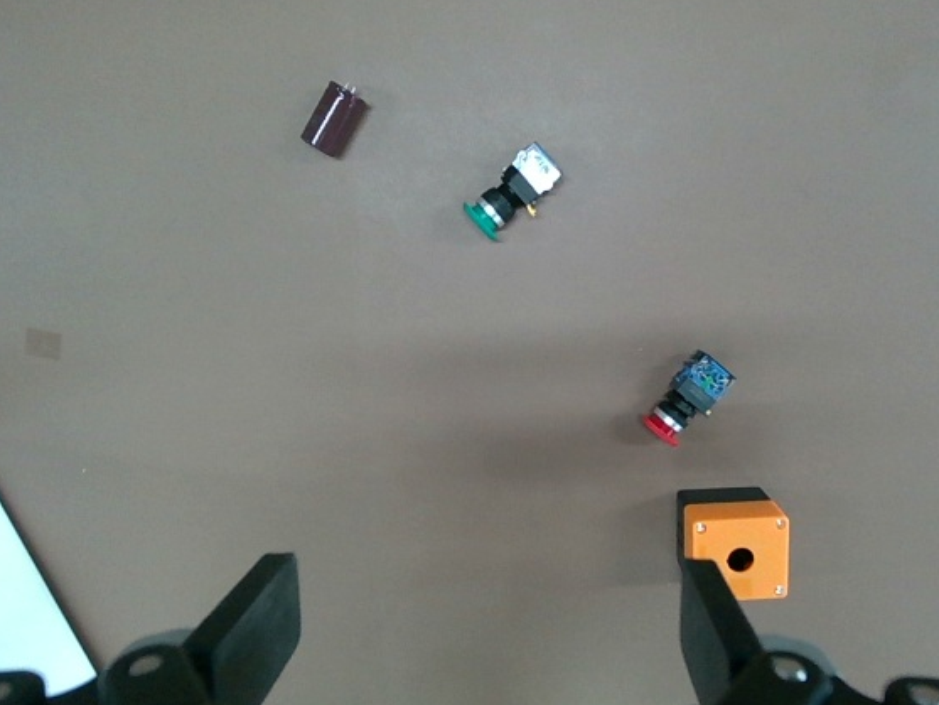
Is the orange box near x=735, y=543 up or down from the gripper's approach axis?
down

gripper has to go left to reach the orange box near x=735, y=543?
nope

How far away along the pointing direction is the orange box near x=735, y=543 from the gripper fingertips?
13.3 inches

